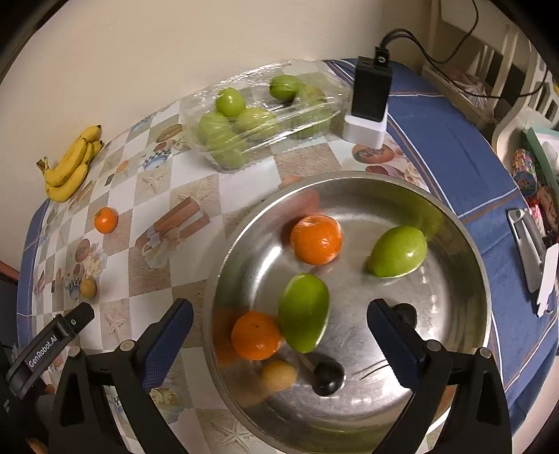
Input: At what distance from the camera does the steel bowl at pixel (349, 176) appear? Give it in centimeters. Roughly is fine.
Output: ~17 centimeters
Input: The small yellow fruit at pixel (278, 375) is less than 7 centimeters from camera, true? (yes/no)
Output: No
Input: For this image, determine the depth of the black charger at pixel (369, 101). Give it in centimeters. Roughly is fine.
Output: ~17 centimeters
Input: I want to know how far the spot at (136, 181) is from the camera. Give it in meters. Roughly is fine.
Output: ~0.26 meters
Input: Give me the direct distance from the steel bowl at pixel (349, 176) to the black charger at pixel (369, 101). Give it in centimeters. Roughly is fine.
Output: ~10 centimeters
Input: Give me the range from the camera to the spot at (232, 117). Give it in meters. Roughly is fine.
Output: ~0.22 meters
